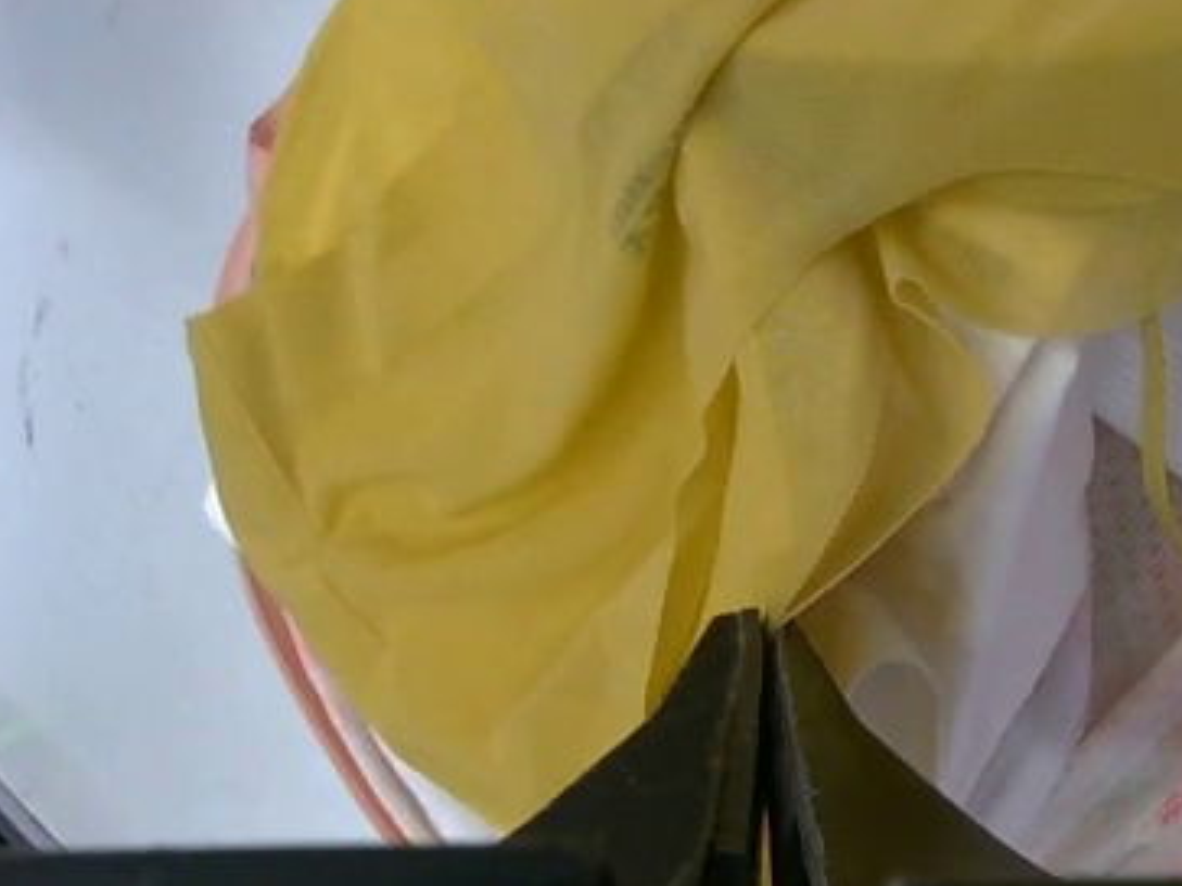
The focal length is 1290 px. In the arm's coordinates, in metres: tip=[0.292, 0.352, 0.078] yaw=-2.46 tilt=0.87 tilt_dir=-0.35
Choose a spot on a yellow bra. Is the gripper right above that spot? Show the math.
Yellow bra: pixel (792, 460)
Where the gripper would land: (832, 575)
Error right in the picture ≈ 0.006 m (measured in the arm's xy plane; from this camera angle, the point appears left of the landing spot)
Error up in the picture ≈ 0.018 m
Picture right, in the arm's axes = (cos(yaw), sin(yaw)) = (cos(-2.46), sin(-2.46)) = (-0.777, -0.630)
Picture up, in the arm's axes = (-sin(yaw), cos(yaw)) = (0.630, -0.777)
Move = error right × picture right + error up × picture up = 0.006 × (-0.777, -0.630) + 0.018 × (0.630, -0.777) = (0.007, -0.018) m
Goal = tip + move = (0.292, 0.352) + (0.007, -0.018) = (0.299, 0.334) m
Length of the move = √(0.007² + (-0.018)²) = 0.019 m
Lined up (within 0.02 m)? 0.019 < 0.02, so yes
